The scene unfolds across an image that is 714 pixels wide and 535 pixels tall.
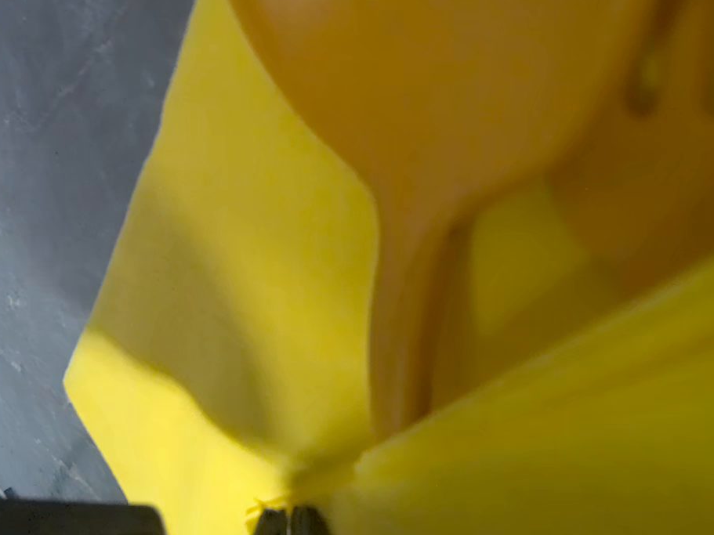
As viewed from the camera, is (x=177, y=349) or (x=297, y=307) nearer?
(x=297, y=307)

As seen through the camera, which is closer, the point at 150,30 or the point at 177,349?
the point at 150,30

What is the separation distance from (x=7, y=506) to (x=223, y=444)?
0.135 ft

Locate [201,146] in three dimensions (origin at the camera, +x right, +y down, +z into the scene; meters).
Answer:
(-0.025, -0.018, 0.081)

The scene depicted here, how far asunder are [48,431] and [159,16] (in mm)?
189

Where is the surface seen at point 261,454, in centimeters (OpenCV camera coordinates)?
(-1.8, 3.3, 9.9)

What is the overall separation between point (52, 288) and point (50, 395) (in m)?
0.06

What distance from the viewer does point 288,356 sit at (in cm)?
8.5

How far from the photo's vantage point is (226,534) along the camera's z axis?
0.12 metres

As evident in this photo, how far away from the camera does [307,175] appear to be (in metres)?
0.07

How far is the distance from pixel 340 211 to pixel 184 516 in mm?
101

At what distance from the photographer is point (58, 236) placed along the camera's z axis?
0.13 meters

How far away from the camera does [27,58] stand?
11.1cm

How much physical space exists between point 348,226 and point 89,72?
0.219 feet

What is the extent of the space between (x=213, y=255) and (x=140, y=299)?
0.107ft

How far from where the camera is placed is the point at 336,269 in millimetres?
72

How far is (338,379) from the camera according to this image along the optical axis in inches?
3.12

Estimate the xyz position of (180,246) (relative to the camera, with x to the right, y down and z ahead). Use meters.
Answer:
(-0.033, -0.004, 0.094)

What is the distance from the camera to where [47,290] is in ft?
0.50

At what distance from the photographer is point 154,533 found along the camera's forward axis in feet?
0.25
